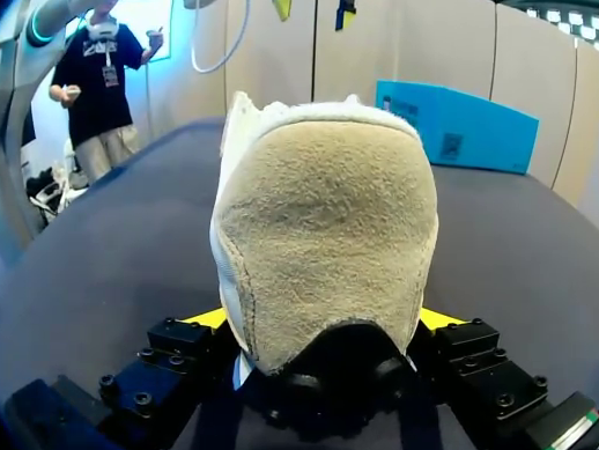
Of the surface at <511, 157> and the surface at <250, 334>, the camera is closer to the surface at <250, 334>.
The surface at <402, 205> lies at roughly 2.6 inches from the camera.
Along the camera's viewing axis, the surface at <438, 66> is 51.9 inches out.
